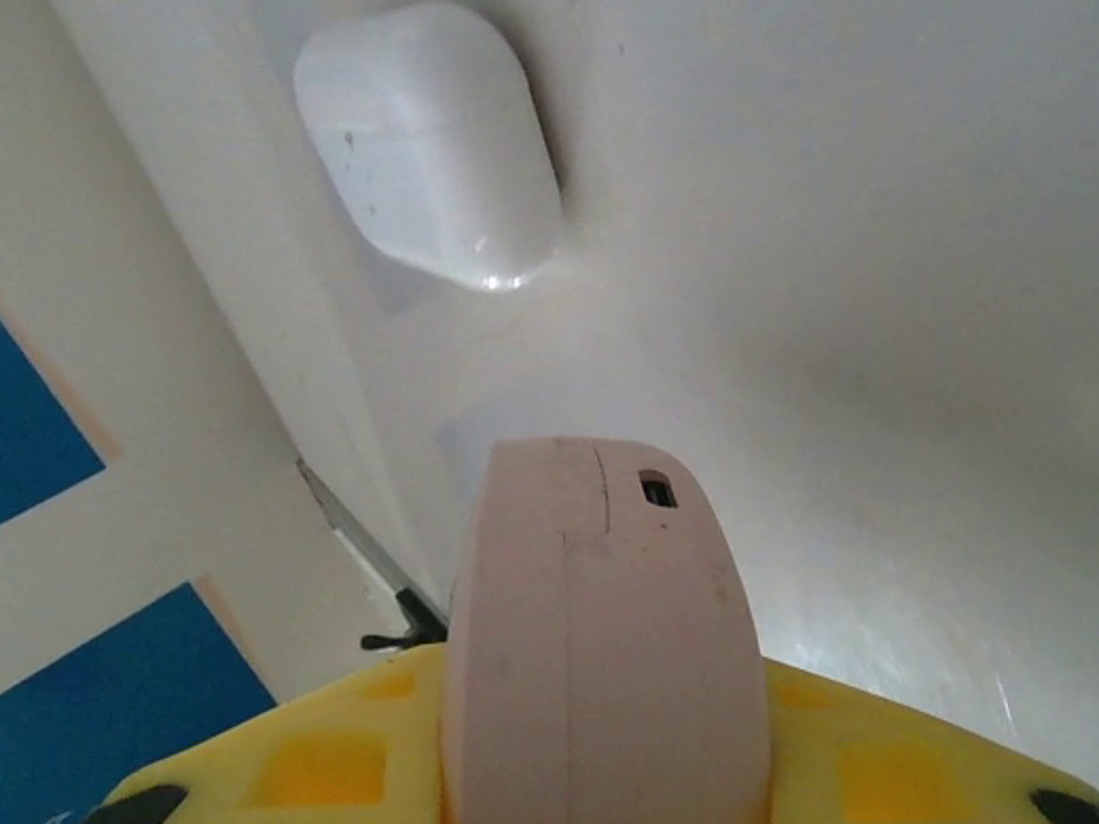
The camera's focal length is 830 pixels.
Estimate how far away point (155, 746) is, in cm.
72.7
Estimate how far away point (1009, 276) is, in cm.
7.6
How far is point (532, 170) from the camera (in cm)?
12.1
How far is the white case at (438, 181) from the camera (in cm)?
12.4
